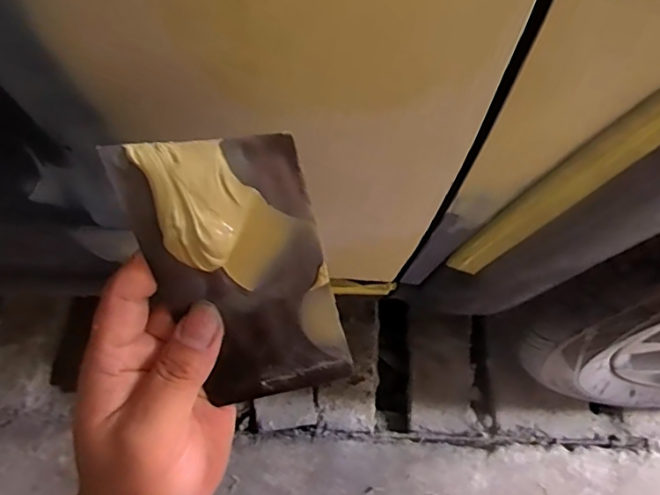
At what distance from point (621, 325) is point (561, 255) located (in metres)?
0.195

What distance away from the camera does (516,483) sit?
0.804 meters

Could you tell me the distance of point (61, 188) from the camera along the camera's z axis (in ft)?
1.054

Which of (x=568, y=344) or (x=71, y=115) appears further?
(x=568, y=344)

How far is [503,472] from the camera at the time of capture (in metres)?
0.812

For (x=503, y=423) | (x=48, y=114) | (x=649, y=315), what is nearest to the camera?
(x=48, y=114)

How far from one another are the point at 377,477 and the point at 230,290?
666 millimetres

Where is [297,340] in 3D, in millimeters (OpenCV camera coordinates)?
(-16, 44, 250)

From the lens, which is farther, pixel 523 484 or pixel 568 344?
pixel 523 484

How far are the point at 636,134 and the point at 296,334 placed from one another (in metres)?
0.199

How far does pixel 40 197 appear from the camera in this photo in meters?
0.328

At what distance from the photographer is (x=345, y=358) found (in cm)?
25.7

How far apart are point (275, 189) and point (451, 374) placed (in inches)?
30.67

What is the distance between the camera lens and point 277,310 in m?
0.240

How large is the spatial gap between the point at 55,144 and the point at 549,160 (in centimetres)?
27.6

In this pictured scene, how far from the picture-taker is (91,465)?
21.6 centimetres

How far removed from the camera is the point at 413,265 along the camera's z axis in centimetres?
45.6

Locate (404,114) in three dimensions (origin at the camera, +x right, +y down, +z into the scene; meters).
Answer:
(0.038, -0.068, 0.266)

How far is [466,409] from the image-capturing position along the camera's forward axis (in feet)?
2.929

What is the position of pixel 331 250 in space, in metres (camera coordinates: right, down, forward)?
(0.001, 0.002, 0.419)

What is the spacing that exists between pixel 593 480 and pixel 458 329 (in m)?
0.314

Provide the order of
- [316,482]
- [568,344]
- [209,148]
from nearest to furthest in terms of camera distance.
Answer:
[209,148]
[568,344]
[316,482]

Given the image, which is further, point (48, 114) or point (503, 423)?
point (503, 423)
